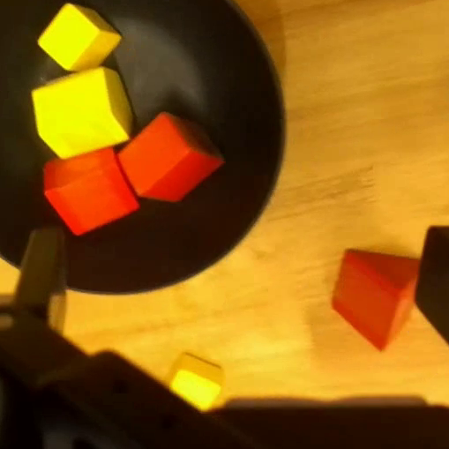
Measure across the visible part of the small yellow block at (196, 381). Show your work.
True size ≈ 3.6 cm
Opposite edges: (172, 369), (221, 393)
Apparent size = √((221 - 172)² + (393 - 369)²) = 55 px
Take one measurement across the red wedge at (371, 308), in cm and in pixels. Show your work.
True size ≈ 5.0 cm
Opposite edges: (367, 340), (380, 252)
Apparent size = √((380 - 367)² + (340 - 252)²) = 89 px
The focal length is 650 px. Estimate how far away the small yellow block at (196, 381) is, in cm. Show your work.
Depth = focal length · true size / apparent size = 650 · 3.6 / 55 = 42.5 cm
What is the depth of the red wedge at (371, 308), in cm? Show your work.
Depth = focal length · true size / apparent size = 650 · 5.0 / 89 = 36.5 cm
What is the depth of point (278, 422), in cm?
9.1
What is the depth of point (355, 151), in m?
0.35
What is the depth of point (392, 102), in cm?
33.8
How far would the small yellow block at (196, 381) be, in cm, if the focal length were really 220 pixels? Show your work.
Depth = focal length · true size / apparent size = 220 · 3.6 / 55 = 14.4 cm
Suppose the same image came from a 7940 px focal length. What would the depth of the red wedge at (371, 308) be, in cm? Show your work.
Depth = focal length · true size / apparent size = 7940 · 5.0 / 89 = 446.1 cm
